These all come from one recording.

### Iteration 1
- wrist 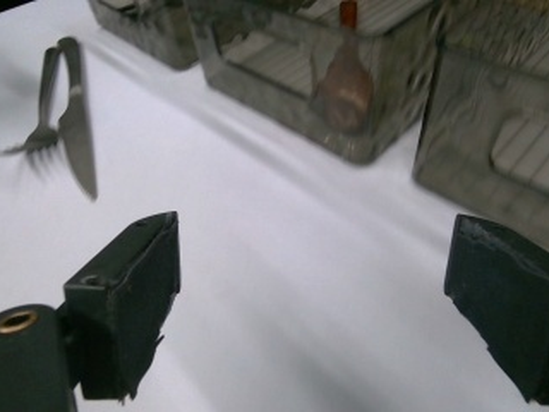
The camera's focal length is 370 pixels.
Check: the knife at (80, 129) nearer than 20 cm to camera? No.
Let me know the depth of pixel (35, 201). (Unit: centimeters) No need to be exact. 23 cm.
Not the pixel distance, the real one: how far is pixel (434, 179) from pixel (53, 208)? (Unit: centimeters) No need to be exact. 21 cm.
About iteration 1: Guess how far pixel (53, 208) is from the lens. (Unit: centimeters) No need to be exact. 22 cm.
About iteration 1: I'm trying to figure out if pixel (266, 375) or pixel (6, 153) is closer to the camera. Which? Pixel (266, 375).

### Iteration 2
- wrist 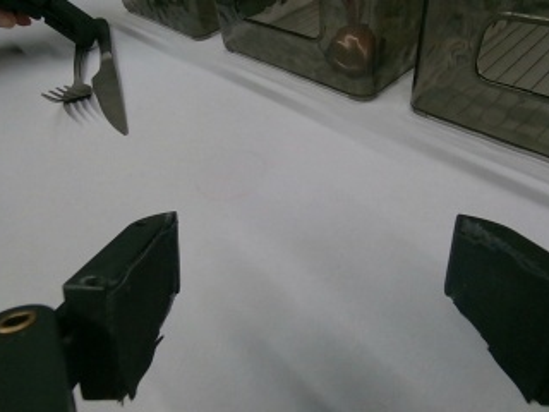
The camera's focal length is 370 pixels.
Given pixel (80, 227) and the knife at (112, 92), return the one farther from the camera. The knife at (112, 92).
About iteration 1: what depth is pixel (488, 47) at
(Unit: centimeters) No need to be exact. 23 cm.
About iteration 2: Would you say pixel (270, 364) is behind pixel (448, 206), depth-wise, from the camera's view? No.
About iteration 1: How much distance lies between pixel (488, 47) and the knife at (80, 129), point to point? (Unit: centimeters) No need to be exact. 28 cm.
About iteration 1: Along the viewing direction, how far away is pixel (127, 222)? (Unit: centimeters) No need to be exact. 21 cm.
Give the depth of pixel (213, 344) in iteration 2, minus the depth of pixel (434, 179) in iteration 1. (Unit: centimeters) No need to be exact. -5 cm.
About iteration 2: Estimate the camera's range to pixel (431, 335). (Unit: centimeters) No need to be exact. 13 cm.
